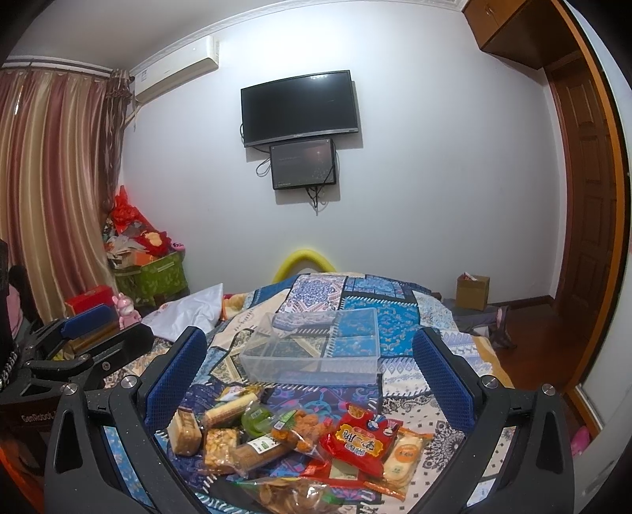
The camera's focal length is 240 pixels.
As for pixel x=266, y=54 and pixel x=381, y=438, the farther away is pixel x=266, y=54.
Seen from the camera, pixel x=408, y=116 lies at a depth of 1.24 m.
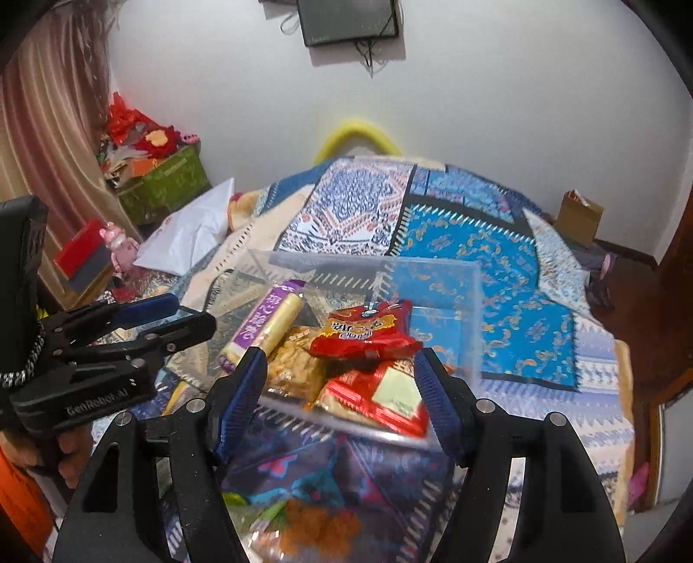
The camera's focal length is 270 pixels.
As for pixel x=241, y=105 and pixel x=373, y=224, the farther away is pixel x=241, y=105.
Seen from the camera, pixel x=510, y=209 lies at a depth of 0.40 m.
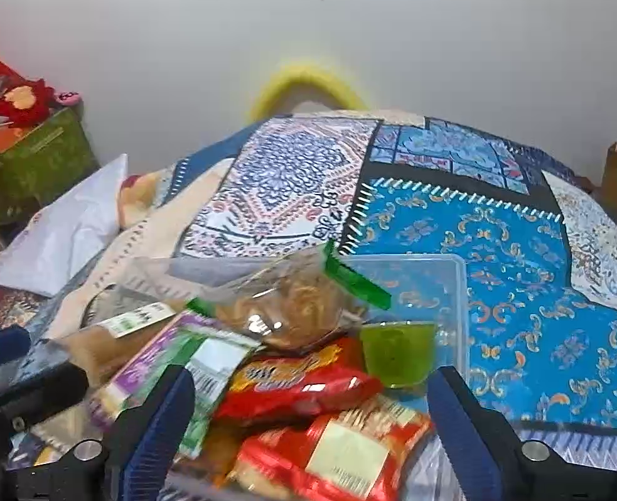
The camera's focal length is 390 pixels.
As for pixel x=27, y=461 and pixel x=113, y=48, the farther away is pixel x=113, y=48.
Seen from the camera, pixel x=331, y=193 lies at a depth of 0.40 m.
